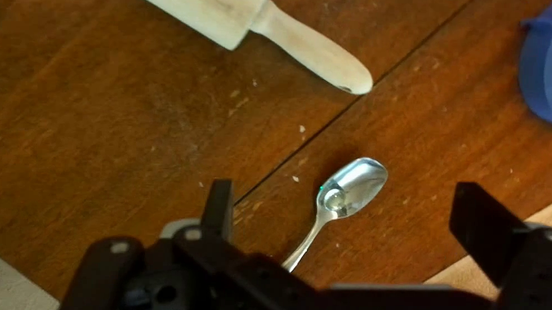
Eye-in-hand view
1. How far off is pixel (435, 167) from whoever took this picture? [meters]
About 0.347 meters
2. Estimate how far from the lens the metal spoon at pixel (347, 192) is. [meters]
About 0.334 meters
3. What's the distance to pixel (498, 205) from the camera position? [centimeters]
About 13.6 centimeters
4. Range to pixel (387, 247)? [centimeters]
About 36.2 centimeters
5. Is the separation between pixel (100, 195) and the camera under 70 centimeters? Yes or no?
Yes
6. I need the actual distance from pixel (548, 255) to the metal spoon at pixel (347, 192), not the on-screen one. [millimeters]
About 230 millimeters
